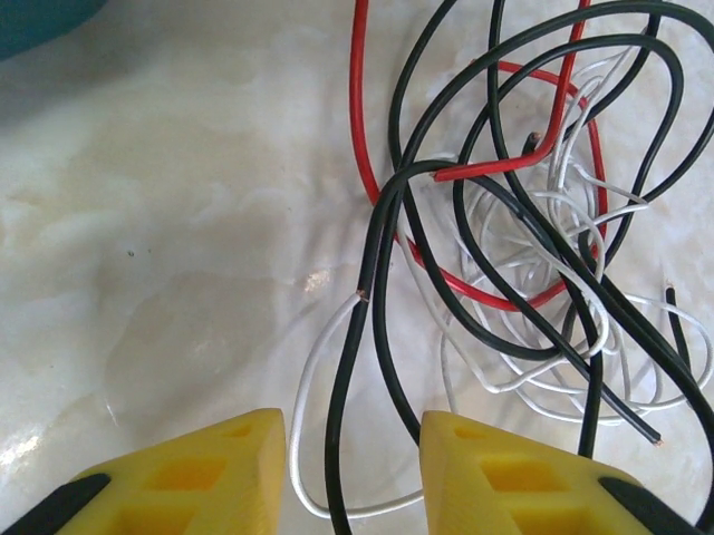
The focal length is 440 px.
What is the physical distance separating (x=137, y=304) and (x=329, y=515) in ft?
0.218

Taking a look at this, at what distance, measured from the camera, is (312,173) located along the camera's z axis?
0.121 meters

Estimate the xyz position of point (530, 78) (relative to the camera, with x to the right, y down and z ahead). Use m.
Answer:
(0.073, -0.077, 0.175)

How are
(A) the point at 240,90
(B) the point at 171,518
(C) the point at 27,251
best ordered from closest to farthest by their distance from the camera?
(B) the point at 171,518, (C) the point at 27,251, (A) the point at 240,90

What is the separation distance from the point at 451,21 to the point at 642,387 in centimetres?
15.7

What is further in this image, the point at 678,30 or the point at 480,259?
the point at 678,30

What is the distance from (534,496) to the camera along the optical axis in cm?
6.0

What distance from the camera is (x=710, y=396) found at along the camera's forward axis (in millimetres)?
186

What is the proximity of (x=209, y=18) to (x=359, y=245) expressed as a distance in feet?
0.240

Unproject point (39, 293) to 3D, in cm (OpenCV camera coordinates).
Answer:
(-6.2, 0.5, 8.8)

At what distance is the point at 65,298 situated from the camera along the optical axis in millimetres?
89

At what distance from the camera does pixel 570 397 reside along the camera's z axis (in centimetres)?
14.8

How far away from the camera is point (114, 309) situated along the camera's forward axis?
9.3cm

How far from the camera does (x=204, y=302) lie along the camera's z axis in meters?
0.102

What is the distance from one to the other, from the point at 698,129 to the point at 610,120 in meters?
0.080

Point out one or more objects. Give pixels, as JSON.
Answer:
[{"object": "black wire", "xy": [347, 380]}]

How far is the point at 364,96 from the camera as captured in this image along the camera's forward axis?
0.442 feet
